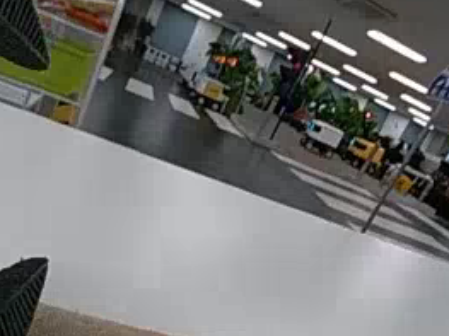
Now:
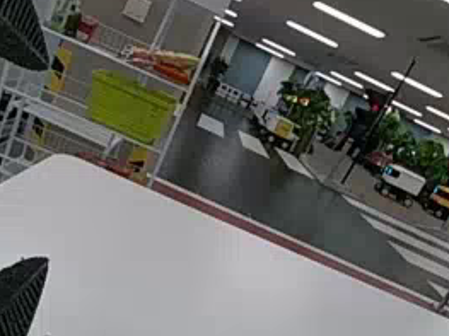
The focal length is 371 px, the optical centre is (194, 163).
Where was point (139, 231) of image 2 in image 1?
[45, 156]
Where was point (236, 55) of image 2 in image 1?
[162, 16]
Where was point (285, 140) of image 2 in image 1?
[216, 102]
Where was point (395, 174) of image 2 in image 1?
[317, 129]
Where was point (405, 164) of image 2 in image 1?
[326, 119]
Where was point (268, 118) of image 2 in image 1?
[198, 80]
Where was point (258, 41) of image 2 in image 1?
[184, 2]
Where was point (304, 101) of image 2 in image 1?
[232, 61]
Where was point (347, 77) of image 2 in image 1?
[272, 38]
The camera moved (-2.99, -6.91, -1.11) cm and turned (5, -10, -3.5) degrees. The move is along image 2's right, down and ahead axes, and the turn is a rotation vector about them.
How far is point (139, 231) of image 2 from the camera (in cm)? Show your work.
In image 1: (45, 156)
Lens distortion: small
Without the rotation = (45, 156) rotated by (-5, 10, 3.5) degrees = (116, 181)
Parallax in y = 181 - 231 = -50 px
Pixels from centre = 181 - 163 = 18 px
Depth = (focal length * move down - pixels from centre * move ahead) / parallax = (371 * (-6.91) - 18 * (-1.11)) / (-50) = (-2563.61 - (-19.98)) / (-50) = -2543.63 / (-50) = 50.9 cm
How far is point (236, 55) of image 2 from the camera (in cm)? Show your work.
In image 1: (162, 16)
Lens distortion: small
Without the rotation = (162, 16) rotated by (-5, 10, 3.5) degrees = (235, 52)
Parallax in y = 52 - 55 = -3 px, too small to triangulate
Depth: about 692.0 cm
